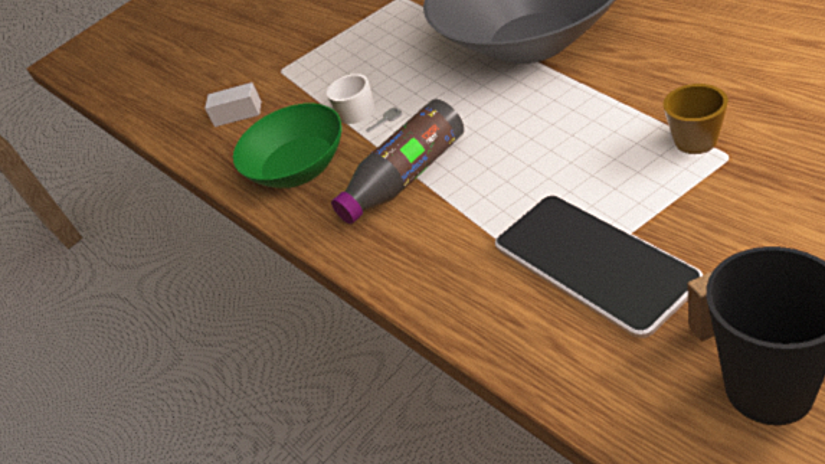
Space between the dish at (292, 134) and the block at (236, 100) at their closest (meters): 0.062
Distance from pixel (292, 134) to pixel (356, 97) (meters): 0.090
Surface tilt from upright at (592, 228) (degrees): 90
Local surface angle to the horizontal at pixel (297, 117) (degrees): 60
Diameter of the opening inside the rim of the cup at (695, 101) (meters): 0.045
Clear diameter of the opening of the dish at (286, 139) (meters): 0.123
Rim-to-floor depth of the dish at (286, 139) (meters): 0.032
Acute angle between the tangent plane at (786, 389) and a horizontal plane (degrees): 84
